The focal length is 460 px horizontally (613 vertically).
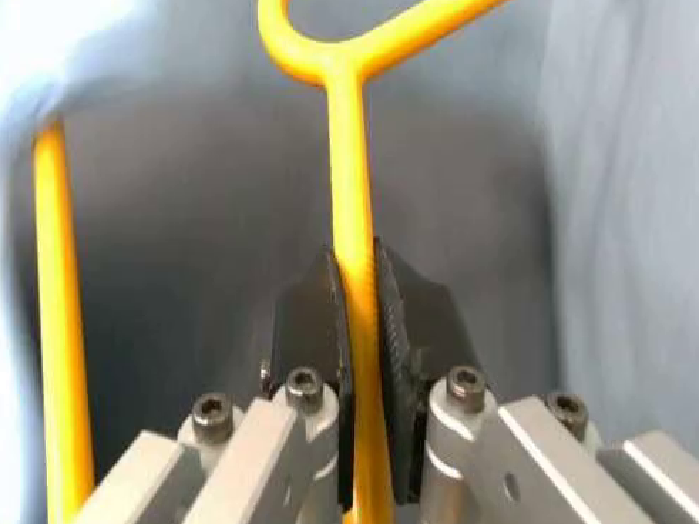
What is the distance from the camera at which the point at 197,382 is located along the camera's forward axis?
250mm

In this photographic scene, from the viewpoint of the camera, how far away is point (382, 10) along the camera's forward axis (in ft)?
1.190

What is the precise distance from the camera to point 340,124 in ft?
0.483

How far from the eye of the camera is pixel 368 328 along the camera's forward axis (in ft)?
0.411

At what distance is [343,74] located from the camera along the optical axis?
154 mm

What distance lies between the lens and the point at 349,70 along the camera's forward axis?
155 mm

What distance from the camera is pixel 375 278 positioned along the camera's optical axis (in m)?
0.131

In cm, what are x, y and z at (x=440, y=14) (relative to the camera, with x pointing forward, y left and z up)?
(16.0, -3.0, 6.3)

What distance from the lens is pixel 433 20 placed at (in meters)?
0.160

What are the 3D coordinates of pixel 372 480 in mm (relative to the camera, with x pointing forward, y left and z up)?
(118, -6, -42)

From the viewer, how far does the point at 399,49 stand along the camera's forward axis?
160 millimetres
